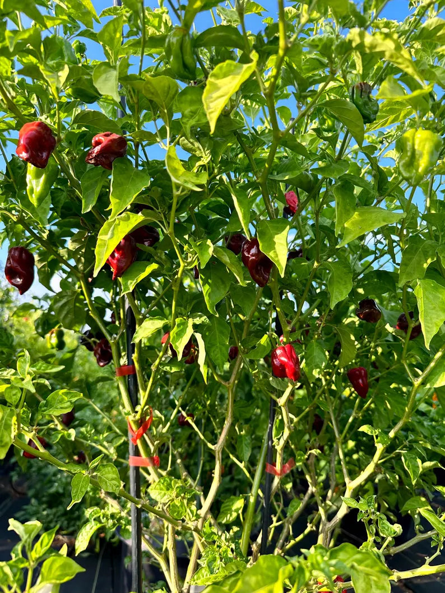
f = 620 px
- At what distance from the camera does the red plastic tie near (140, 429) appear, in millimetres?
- 726 mm
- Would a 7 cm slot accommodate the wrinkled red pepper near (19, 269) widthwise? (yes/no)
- yes
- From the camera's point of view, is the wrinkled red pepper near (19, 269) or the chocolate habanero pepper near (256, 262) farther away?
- the wrinkled red pepper
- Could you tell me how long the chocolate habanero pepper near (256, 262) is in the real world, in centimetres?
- 4.9 cm
